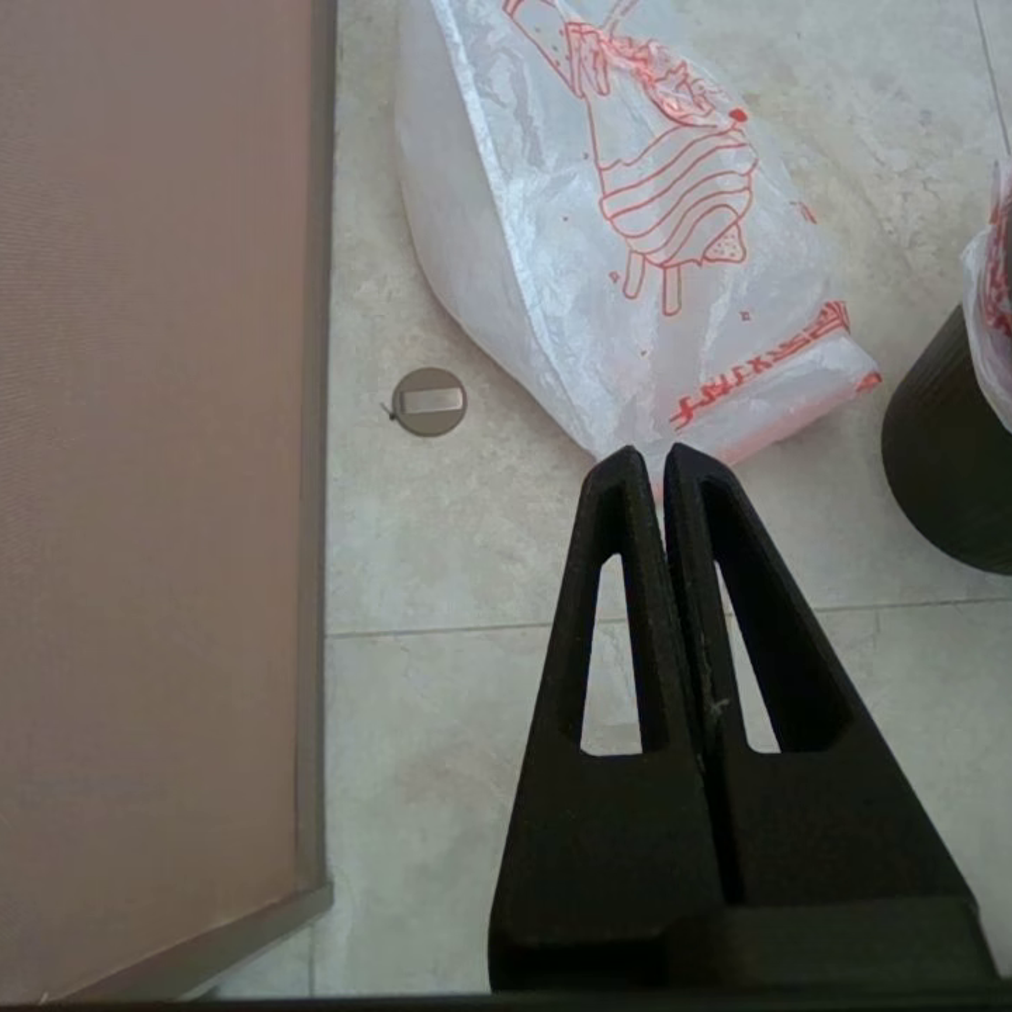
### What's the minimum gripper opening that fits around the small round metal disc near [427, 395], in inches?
~2.2 in

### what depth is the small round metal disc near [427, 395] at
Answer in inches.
~28.8 in

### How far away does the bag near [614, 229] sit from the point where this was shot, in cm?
~67.7 cm

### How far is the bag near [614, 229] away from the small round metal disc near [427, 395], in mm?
~196 mm

